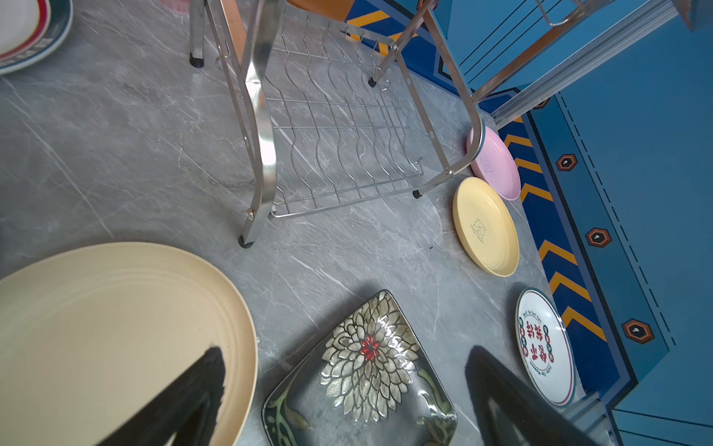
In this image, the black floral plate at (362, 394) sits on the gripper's right.
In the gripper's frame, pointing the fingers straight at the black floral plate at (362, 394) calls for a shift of 0.020 metres to the right and 0.221 metres down.
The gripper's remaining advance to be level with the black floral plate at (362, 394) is 0.118 metres.
